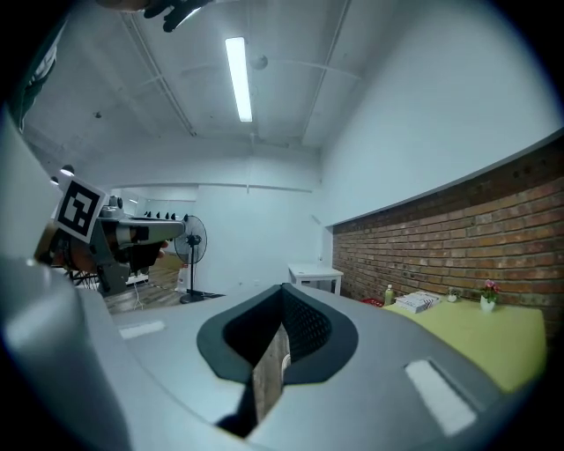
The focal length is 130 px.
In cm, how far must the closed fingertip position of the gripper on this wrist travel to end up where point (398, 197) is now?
119.1

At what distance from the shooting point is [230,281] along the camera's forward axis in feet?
6.909

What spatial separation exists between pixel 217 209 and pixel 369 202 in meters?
2.336

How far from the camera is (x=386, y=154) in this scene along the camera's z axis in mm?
936

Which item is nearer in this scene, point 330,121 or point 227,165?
point 330,121

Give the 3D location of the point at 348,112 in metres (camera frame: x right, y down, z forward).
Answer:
(0.922, -1.510, 1.455)

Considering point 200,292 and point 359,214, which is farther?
point 200,292

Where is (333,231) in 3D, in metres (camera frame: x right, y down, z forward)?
(0.882, 0.190, 2.223)

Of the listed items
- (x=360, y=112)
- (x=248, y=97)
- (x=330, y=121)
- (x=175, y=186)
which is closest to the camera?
(x=360, y=112)

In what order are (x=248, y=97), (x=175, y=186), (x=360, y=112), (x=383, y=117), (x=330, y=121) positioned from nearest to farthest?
1. (x=383, y=117)
2. (x=360, y=112)
3. (x=248, y=97)
4. (x=330, y=121)
5. (x=175, y=186)

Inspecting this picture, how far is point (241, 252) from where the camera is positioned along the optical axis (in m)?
2.208

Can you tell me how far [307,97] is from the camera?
1607mm

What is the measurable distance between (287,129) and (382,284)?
282.9 centimetres

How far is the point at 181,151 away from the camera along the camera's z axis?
235.9cm

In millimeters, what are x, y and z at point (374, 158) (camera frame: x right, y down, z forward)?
(902, -604, 1102)

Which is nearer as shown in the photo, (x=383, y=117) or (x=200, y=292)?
(x=383, y=117)

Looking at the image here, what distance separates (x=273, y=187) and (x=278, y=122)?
122.1 cm

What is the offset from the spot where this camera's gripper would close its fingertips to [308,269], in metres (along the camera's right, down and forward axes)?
(0.354, 0.602, 1.574)

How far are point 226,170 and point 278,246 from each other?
175.3 cm

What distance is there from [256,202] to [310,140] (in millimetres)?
1615

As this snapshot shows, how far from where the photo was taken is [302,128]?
2249 millimetres

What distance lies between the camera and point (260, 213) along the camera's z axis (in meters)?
2.346

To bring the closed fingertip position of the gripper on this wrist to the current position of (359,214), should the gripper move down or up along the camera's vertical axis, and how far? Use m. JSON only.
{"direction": "up", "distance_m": 0.116}

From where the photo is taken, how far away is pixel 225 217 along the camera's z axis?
2284 millimetres

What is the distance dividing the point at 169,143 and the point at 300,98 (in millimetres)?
3060

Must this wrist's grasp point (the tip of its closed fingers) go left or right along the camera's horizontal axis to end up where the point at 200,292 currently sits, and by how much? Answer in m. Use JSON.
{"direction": "left", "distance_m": 1.462}

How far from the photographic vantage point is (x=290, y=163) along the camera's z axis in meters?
2.523
